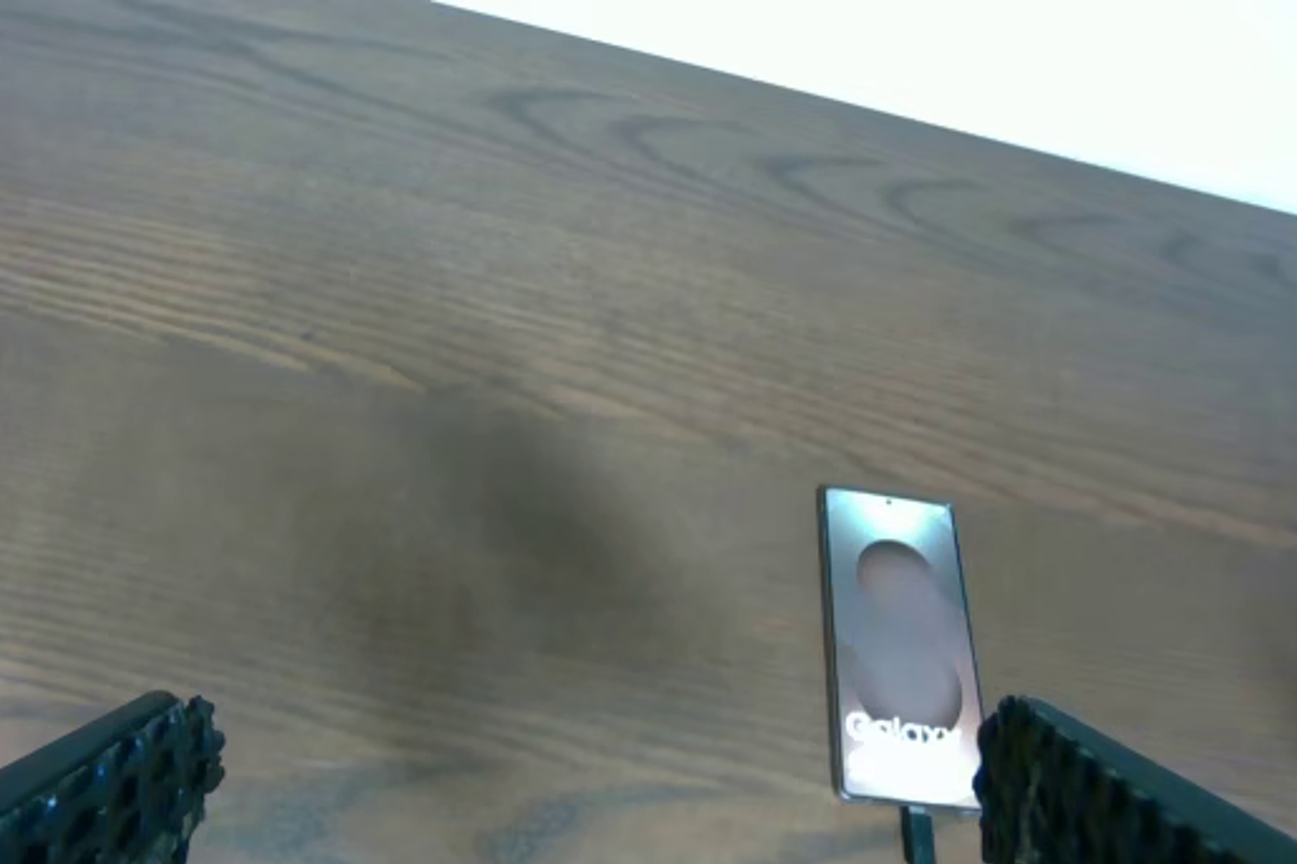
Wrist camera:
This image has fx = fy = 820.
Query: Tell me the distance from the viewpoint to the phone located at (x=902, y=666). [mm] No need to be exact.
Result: 404 mm.
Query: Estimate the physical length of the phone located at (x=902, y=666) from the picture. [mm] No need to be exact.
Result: 156 mm.
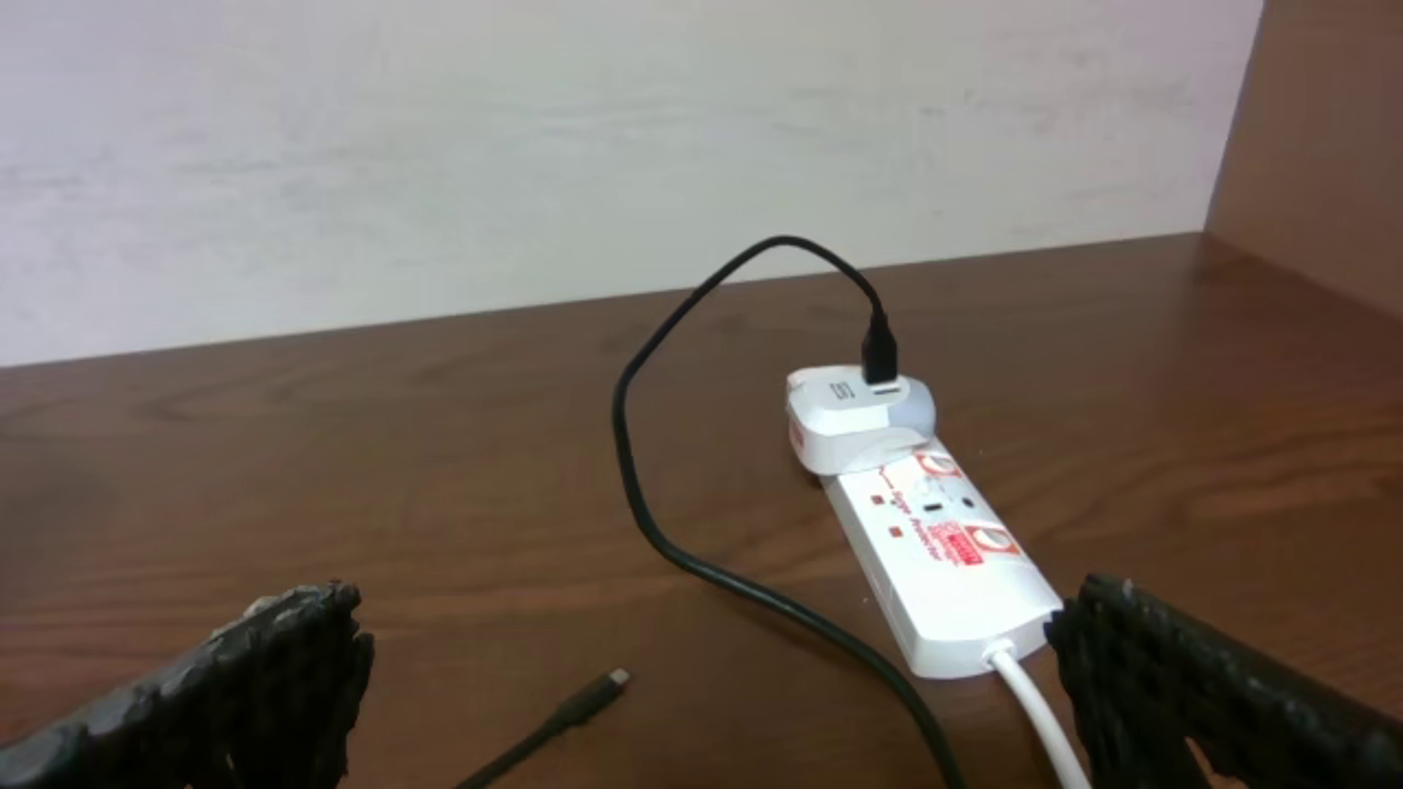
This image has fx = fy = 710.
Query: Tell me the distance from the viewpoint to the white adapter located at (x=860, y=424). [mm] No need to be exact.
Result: 340 mm.
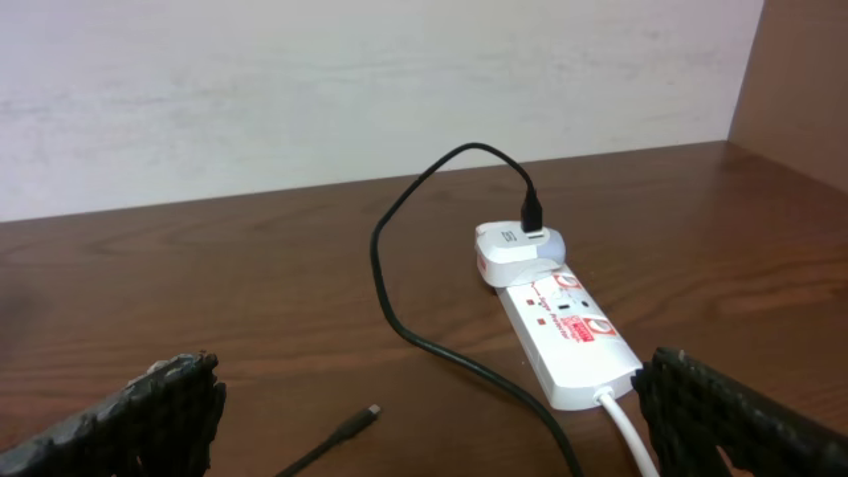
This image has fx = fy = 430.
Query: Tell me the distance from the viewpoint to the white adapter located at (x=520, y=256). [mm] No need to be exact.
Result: 340 mm.
